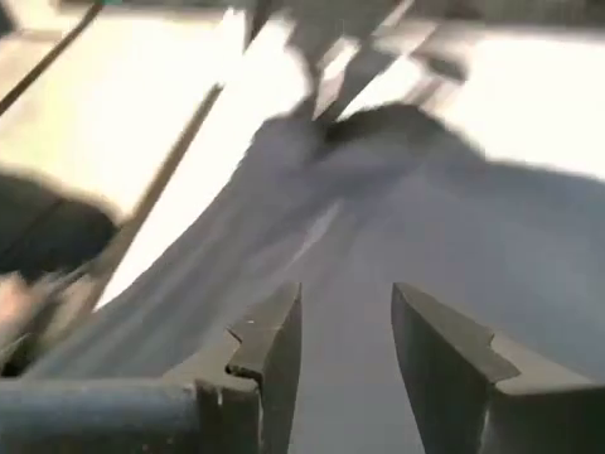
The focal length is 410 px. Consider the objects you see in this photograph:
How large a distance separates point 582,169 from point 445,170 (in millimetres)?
103

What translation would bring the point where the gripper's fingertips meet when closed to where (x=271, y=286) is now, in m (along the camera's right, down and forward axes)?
(-0.032, 0.021, 0.161)

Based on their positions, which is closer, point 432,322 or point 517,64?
point 432,322

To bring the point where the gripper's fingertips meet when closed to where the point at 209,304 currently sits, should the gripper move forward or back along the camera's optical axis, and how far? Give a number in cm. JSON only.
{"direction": "forward", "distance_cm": 15.7}

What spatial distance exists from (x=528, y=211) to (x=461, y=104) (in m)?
0.121

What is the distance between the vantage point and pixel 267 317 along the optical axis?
0.081 metres

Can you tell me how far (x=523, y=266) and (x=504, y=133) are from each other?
127 millimetres

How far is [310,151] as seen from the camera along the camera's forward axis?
33.3 cm

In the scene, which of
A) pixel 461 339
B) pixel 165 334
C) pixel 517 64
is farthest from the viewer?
pixel 517 64

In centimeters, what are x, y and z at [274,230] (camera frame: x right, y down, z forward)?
(-2.1, 0.2, 29.6)

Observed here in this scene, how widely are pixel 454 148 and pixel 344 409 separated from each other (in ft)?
0.705

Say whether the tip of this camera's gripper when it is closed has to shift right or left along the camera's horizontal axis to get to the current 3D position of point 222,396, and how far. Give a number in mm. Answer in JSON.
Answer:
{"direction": "left", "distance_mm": 20}

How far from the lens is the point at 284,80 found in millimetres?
389

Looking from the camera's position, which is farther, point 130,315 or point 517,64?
point 517,64

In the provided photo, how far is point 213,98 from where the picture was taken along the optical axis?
0.383m

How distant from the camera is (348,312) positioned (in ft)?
0.841

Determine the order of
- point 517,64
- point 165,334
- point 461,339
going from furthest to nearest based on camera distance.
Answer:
point 517,64 > point 165,334 > point 461,339

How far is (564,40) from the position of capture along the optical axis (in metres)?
0.389

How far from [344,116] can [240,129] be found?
3.62 inches

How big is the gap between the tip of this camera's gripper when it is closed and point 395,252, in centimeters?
17.6

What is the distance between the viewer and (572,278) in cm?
25.6

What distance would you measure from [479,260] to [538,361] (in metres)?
0.219

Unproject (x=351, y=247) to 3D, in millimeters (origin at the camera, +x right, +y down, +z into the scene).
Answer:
(33, 14, 283)

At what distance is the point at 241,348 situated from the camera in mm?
67

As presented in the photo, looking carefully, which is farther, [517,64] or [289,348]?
[517,64]

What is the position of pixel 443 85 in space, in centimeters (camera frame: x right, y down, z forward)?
(12.8, -12.9, 36.9)

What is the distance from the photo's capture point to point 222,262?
11.11 inches
